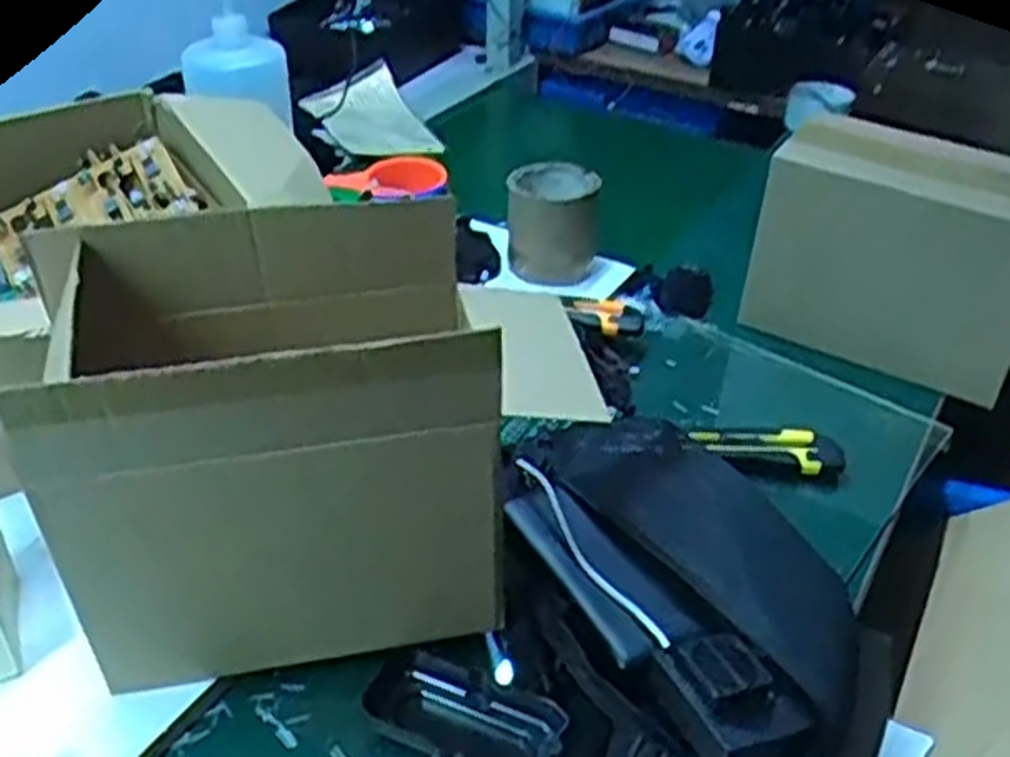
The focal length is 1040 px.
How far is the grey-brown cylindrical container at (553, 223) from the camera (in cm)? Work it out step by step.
Endpoints: (553, 161), (553, 285)
Real size ≈ 11.5 cm
Size in pixels = 285 - 161 = 124 px
Distance = focal length · real size / size in pixels = 1040 · 11.5 / 124 = 96.5 cm
